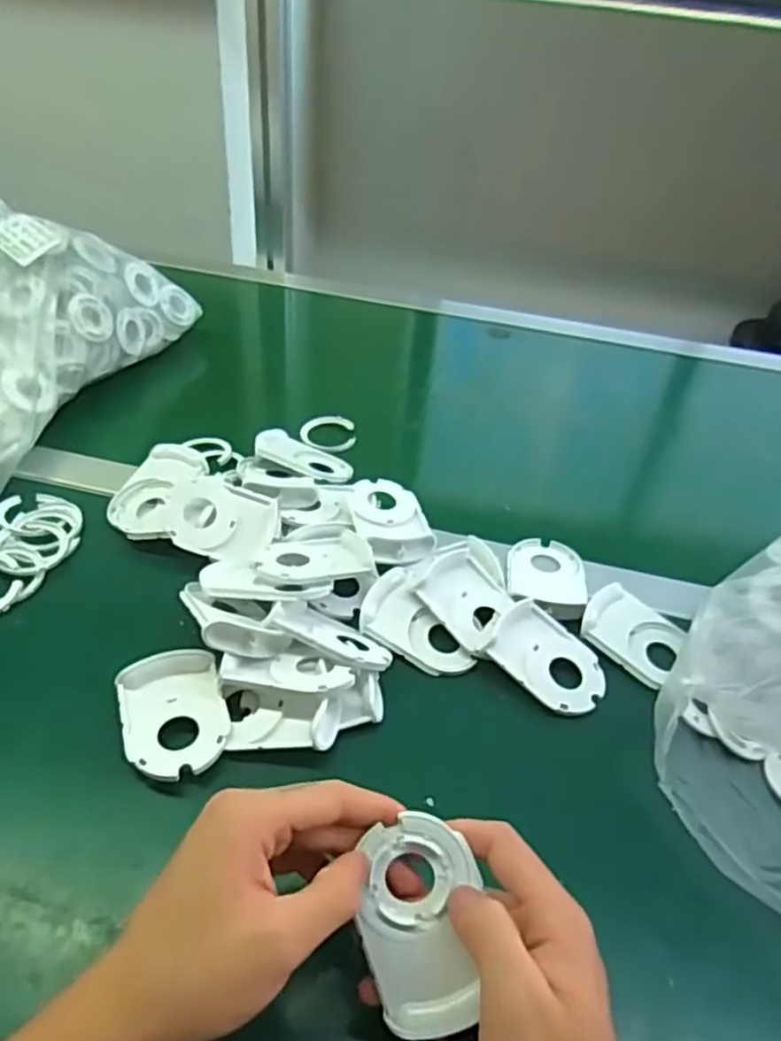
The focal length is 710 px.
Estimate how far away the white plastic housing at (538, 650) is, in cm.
46.8
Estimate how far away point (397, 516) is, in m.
0.549
